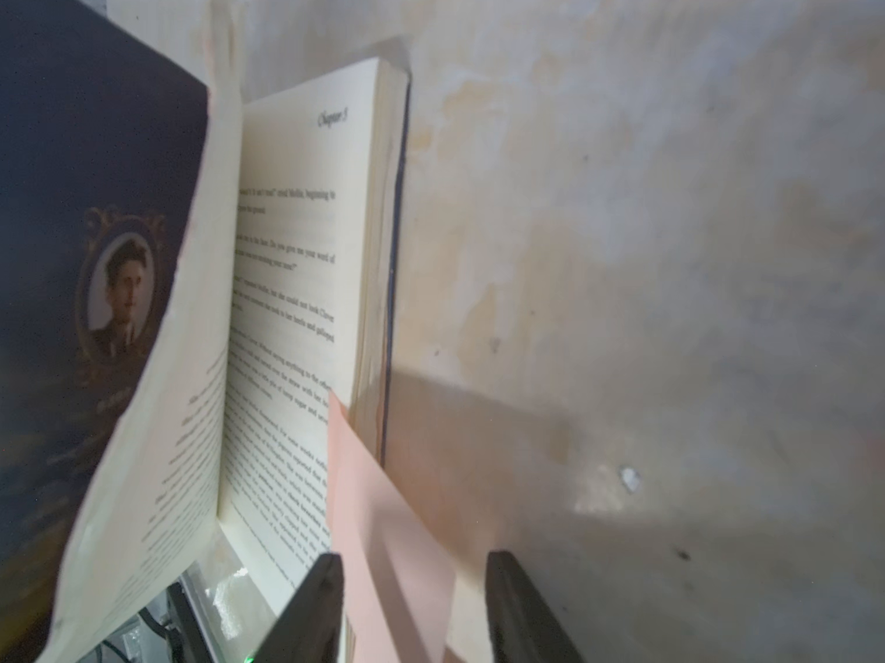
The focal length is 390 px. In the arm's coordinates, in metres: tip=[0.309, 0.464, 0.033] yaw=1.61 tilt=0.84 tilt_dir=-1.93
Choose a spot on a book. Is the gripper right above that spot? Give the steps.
Book: pixel (126, 256)
Spot straight below the gripper: (470, 532)
Offset right in the image ≈ -0.072 m
Offset up in the image ≈ 0.066 m
Image right, in the arm's axes = (cos(yaw), sin(yaw)) = (cos(1.61), sin(1.61)) = (-0.039, 0.999)
Image up, in the arm's axes = (-sin(yaw), cos(yaw)) = (-0.999, -0.039)
Move = offset right * image right + offset up * image up = -0.072 * (-0.039, 0.999) + 0.066 * (-0.999, -0.039) = (-0.063, -0.075) m
Target = tip + move = (0.309, 0.464) + (-0.063, -0.075) = (0.246, 0.389) m
Distance to move = sqrt((-0.063)^2 + (-0.075)^2) = 0.098 m
Lined up (within 0.02 m)? 0.098 >= 0.02, so no
